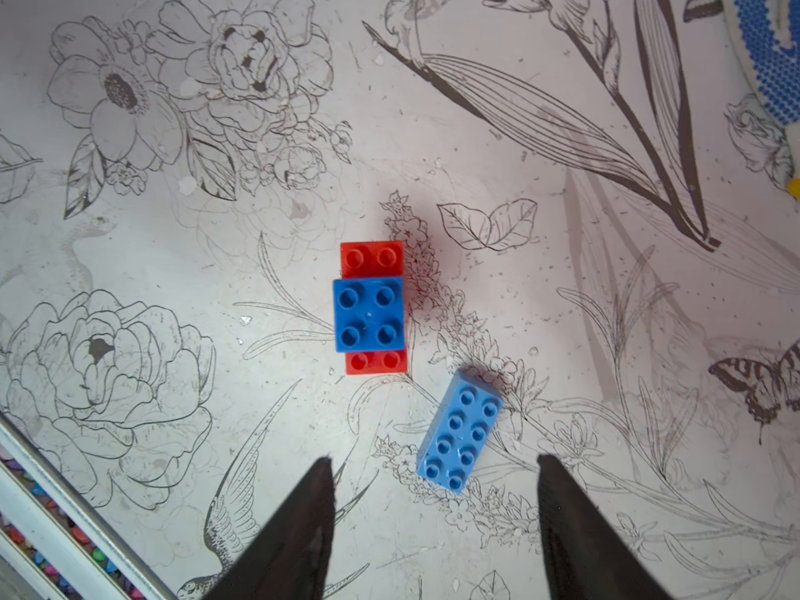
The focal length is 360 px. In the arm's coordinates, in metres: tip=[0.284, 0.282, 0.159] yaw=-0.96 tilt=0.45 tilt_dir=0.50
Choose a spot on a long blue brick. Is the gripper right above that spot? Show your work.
Long blue brick: at (460, 431)
Spot straight below the gripper: (427, 347)
Error right in the image ≈ 0.020 m
Error up in the image ≈ -0.046 m
Image right, in the arm's axes = (cos(yaw), sin(yaw)) = (cos(-0.96), sin(-0.96)) = (0.574, -0.819)
Image up, in the arm's axes = (-sin(yaw), cos(yaw)) = (0.819, 0.574)
Move = error right · image right + error up · image up = 0.020 · (0.574, -0.819) + (-0.046) · (0.819, 0.574) = (-0.026, -0.043) m
Target = tip + move = (0.284, 0.282) + (-0.026, -0.043) = (0.258, 0.239) m
Length of the move = √((-0.026)² + (-0.043)²) = 0.050 m
Lined up (within 0.02 m)? 0.050 ≥ 0.02, so no
